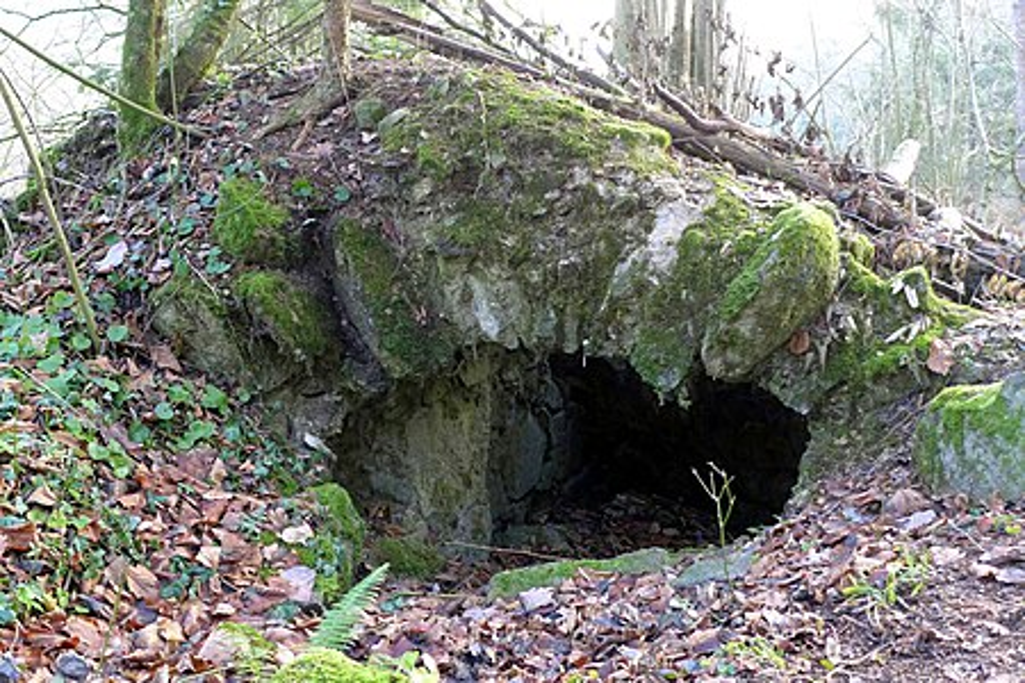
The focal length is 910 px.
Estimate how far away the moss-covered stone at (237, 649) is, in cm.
318.8
